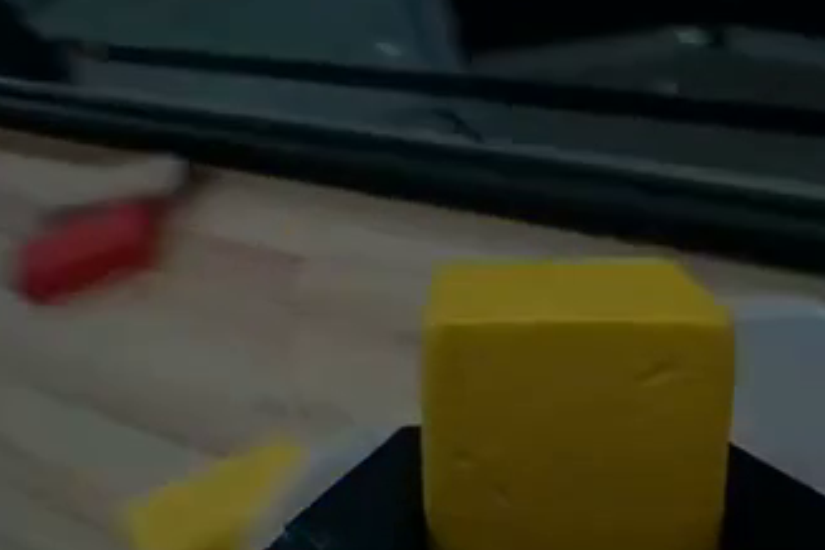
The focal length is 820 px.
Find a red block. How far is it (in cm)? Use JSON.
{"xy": [94, 248], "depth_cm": 35.9}
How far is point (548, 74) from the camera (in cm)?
179.2
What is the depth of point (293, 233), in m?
0.358
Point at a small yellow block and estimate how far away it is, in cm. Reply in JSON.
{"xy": [200, 520], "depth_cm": 25.5}
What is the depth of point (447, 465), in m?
0.078
